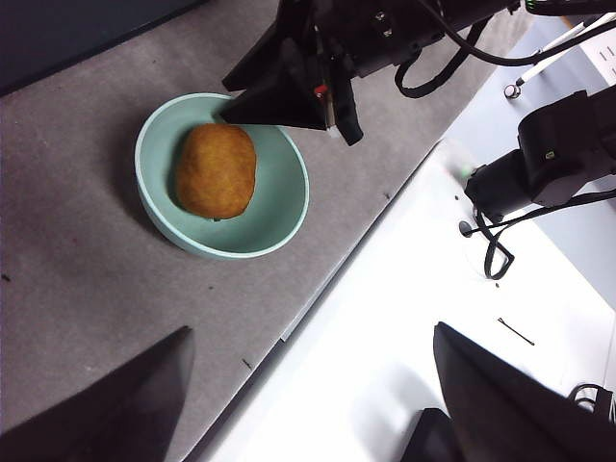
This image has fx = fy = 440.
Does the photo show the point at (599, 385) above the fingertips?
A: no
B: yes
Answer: A: no
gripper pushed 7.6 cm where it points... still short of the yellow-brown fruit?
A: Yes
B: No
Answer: A: Yes
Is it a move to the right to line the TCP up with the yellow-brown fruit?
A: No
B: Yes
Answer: A: No
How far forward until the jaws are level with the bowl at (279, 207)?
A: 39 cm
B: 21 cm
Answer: B: 21 cm
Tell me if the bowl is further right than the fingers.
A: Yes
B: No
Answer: B: No
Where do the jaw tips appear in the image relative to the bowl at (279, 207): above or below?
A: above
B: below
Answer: B: below
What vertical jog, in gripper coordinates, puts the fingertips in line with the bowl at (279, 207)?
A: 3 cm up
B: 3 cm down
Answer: B: 3 cm down
